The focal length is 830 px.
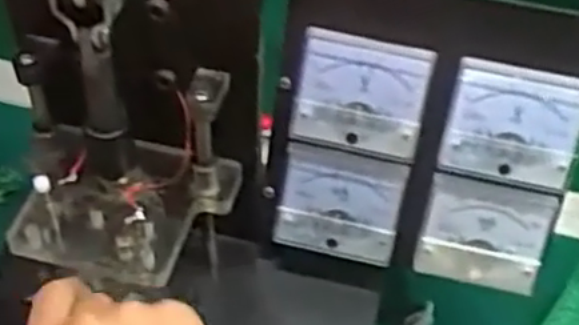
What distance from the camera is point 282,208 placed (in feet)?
1.458

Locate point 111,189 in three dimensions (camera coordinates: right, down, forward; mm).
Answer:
(-88, 14, 413)

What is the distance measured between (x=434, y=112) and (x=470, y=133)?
2.1cm

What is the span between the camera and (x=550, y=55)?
38.7 cm

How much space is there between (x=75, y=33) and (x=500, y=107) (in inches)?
7.94

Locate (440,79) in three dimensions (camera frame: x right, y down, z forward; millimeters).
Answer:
(74, -41, 402)

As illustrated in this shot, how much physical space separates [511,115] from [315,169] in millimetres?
104

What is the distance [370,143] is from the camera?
1.374ft

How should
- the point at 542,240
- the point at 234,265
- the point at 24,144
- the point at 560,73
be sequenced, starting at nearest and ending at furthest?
the point at 560,73, the point at 542,240, the point at 234,265, the point at 24,144

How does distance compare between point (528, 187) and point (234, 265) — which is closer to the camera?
point (528, 187)

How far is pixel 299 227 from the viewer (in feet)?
1.461

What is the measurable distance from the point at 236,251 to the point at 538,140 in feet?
0.602

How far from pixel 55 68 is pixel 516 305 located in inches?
12.35

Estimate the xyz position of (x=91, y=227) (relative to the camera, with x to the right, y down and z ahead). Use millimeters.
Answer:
(-98, 32, 410)

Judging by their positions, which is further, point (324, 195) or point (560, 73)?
point (324, 195)

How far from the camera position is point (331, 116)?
16.30 inches

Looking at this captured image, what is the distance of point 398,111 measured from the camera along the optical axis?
41.0 centimetres

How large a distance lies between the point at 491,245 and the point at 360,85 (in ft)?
0.363

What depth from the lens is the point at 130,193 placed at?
1.354 ft

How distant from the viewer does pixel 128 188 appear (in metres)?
0.412

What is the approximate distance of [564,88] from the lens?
1.281ft

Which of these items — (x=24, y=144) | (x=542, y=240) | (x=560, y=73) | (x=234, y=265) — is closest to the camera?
(x=560, y=73)

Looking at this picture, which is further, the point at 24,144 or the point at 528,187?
the point at 24,144
